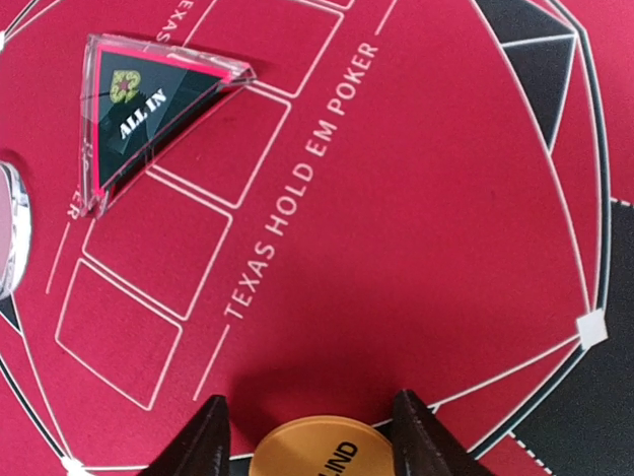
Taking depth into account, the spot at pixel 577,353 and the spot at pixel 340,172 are 0.101m apart.
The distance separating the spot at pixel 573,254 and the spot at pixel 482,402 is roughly 0.056m.
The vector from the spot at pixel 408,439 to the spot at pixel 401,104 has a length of 0.094m.
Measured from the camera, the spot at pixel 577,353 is 0.092m away.
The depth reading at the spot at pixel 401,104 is 0.097m.
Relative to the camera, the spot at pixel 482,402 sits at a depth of 0.094m.
